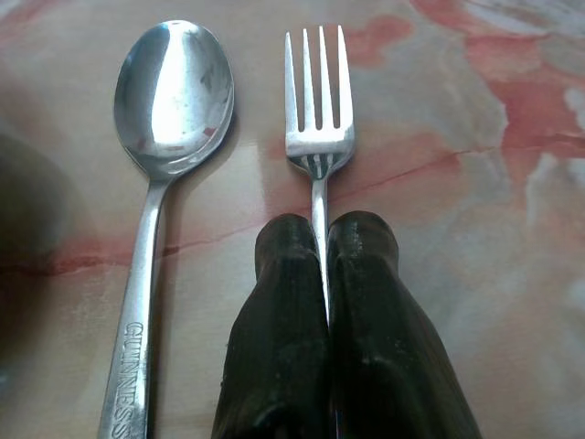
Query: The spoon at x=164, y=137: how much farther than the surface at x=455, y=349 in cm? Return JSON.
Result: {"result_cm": 2.3}
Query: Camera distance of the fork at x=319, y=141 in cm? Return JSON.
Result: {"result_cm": 12.4}
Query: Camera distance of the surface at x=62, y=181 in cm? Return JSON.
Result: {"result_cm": 12.0}
